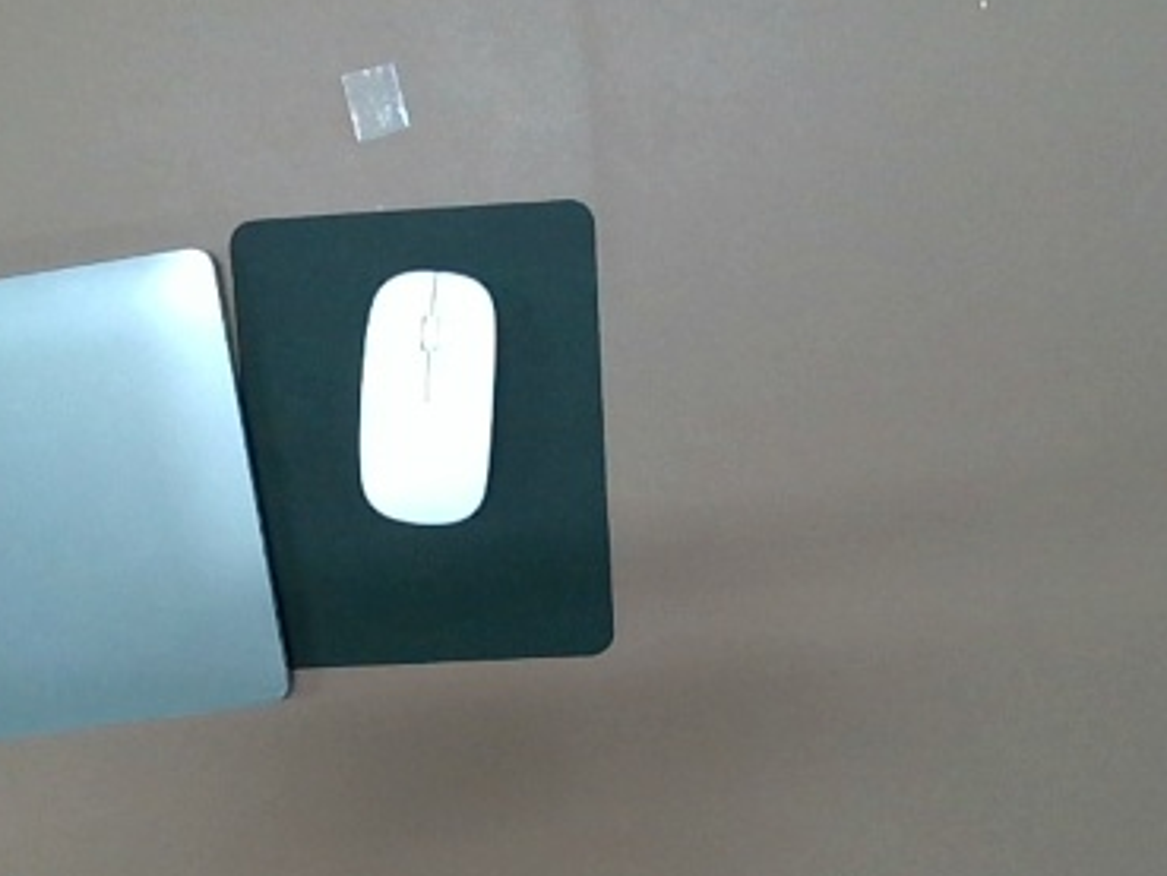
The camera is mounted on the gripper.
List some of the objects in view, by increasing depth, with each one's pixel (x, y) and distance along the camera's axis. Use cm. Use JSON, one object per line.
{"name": "clear tape piece", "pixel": [374, 99], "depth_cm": 53.7}
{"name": "white computer mouse", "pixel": [428, 374], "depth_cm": 53.9}
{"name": "black mouse pad", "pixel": [529, 573], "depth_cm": 56.3}

